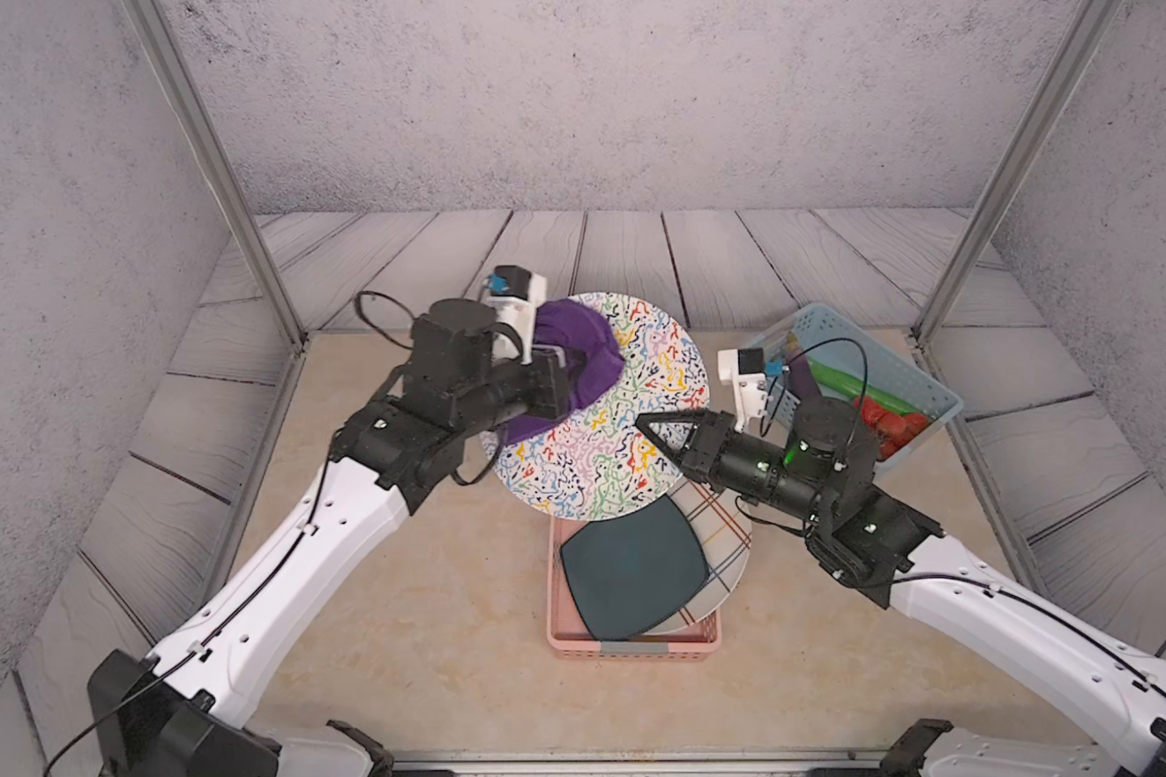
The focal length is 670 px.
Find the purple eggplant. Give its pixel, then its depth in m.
(800, 379), 1.142 m
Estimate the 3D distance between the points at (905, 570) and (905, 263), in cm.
79.6
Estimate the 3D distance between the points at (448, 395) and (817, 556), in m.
0.341
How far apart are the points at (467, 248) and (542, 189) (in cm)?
17.2
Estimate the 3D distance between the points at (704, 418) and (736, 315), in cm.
63.8
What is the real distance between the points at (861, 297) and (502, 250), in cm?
66.0
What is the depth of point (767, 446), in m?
0.633
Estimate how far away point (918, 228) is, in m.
1.111
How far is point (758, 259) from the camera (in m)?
1.156
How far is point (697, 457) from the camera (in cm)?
62.7
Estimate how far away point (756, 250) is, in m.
1.143
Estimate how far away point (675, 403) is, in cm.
69.9
